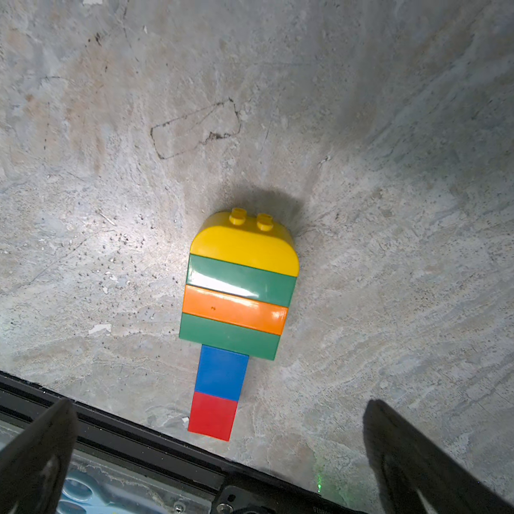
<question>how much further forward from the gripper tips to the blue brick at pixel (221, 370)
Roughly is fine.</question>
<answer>about 0.08 m</answer>
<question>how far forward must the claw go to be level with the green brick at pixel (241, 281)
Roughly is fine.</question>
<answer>about 0.08 m</answer>
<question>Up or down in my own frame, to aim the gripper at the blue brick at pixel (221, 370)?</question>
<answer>down</answer>
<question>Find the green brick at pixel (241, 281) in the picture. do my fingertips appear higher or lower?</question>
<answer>lower</answer>
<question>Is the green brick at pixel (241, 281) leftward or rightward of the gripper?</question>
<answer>right</answer>
